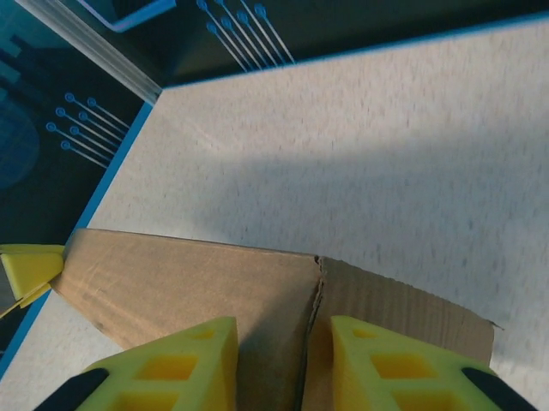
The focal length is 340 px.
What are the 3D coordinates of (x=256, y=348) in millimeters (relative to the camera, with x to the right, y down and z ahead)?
(-5, 40, 95)

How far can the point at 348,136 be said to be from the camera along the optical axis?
0.389 m

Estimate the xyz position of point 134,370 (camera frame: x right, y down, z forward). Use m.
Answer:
(-0.027, 0.031, 0.064)

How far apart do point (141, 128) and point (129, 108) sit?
3.17 inches

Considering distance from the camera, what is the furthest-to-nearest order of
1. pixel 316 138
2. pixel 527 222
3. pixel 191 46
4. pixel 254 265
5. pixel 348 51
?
pixel 191 46 → pixel 348 51 → pixel 316 138 → pixel 527 222 → pixel 254 265

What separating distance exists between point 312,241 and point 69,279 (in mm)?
221

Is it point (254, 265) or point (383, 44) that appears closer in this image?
point (254, 265)

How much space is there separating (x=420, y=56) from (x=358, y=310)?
14.63 inches

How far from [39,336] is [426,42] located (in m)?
0.763

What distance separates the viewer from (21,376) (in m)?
0.574

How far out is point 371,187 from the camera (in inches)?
13.49

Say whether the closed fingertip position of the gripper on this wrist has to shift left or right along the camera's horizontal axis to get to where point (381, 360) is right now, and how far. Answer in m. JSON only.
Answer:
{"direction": "right", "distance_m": 0.021}

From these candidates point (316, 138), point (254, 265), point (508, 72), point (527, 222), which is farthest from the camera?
point (316, 138)

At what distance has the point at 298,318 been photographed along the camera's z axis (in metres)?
0.089

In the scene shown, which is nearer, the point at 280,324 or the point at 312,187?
the point at 280,324

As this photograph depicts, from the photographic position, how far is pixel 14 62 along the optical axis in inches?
24.62

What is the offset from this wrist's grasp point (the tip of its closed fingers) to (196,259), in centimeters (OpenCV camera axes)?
(-3.5, -1.3, 5.0)

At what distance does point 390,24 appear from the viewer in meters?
0.409

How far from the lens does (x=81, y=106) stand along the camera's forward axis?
719mm

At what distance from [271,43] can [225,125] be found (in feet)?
0.479

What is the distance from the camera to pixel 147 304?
6.03 inches

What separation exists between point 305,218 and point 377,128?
128mm

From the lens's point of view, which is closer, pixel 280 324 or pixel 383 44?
pixel 280 324

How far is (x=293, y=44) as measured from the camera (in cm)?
50.4

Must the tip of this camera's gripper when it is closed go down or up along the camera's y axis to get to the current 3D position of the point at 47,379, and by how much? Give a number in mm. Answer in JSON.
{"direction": "down", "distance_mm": 235}

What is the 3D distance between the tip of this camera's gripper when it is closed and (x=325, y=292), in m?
0.017

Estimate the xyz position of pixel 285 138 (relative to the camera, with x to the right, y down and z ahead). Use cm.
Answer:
(1.3, -9.5, 45.1)
